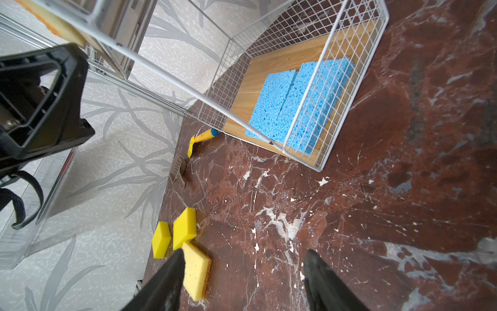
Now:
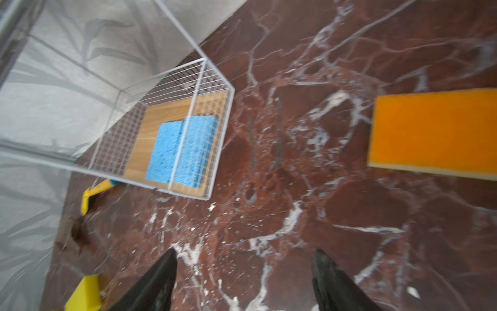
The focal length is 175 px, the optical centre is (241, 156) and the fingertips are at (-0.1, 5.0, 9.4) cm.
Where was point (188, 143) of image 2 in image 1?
[303, 96]
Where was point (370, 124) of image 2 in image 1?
out of view
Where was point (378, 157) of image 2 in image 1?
out of view
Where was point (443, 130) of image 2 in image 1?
out of view
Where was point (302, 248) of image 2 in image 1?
out of view
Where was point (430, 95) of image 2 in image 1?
out of view
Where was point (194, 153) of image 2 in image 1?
[310, 110]
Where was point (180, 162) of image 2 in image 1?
[289, 120]
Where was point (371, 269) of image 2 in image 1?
out of view
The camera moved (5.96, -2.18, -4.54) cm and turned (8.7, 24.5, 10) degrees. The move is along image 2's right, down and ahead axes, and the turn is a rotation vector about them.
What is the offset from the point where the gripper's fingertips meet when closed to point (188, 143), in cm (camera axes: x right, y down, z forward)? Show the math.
Match in image 1: (303, 96)
Lens distortion: small
Without the rotation = (303, 96) rotated by (-8.7, -24.5, -10) degrees = (217, 124)
Disparity in x = 217 - 188 = 29 px
Pixels from centre = 217 - 241 = -24 px
Depth = (focal length * move right - pixels from centre * move ahead) / disparity = (175 * 5.96 - (-24) * (-4.54)) / 29 = (1043 - 108.96) / 29 = 934.04 / 29 = 32.2 cm
Right of the camera: about -9.9 cm
Down from the camera: about -2.3 cm
From the fingertips = (right, down, depth) - fingertips = (-9.9, -2.3, 32.2) - (-0.1, 5.0, 9.4) = (-9.8, -7.3, 22.8) cm
Between the fingers? no
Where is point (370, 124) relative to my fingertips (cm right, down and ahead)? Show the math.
Match in image 1: out of view, so can't triangulate
Depth by eye: about 20.2 cm
Right of the camera: about 14.9 cm
Down from the camera: about -3.5 cm
From the fingertips = (right, down, depth) - fingertips = (14.9, -3.5, 20.2) - (-0.1, 5.0, 9.4) = (15.0, -8.5, 10.8) cm
Between the fingers? no
